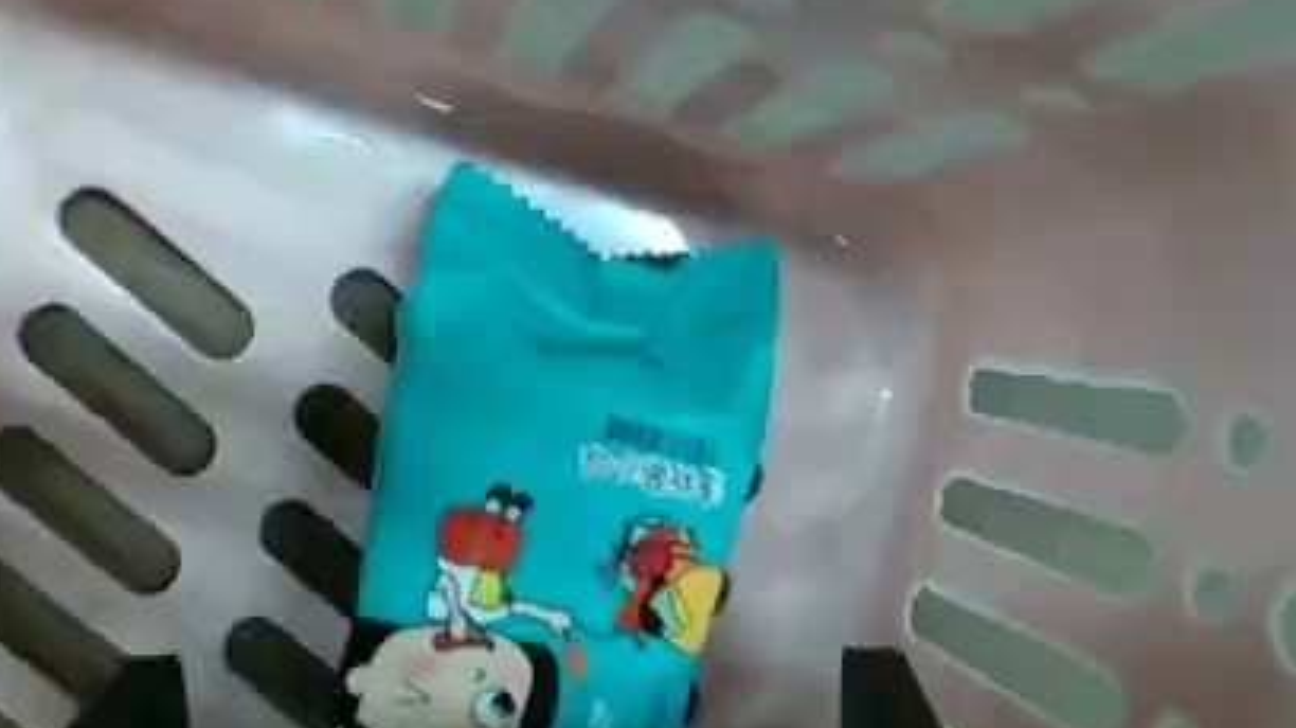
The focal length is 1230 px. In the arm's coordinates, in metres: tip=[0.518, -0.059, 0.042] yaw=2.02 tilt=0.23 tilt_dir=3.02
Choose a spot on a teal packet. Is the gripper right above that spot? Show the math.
Teal packet: pixel (528, 586)
Spot straight below the gripper: (524, 671)
Gap right in the image ≈ 0.000 m
Gap up in the image ≈ 0.011 m
Image right, in the arm's axes = (cos(yaw), sin(yaw)) = (cos(2.02), sin(2.02)) = (-0.434, 0.901)
Image up, in the arm's axes = (-sin(yaw), cos(yaw)) = (-0.901, -0.434)
Move = gap right × image right + gap up × image up = 0.000 × (-0.434, 0.901) + 0.011 × (-0.901, -0.434) = (-0.010, -0.005) m
Goal = tip + move = (0.518, -0.059) + (-0.010, -0.005) = (0.508, -0.064) m
Distance to move = √((-0.010)² + (-0.005)²) = 0.011 m
Lined up (within 0.02 m)? 0.011 < 0.02, so yes
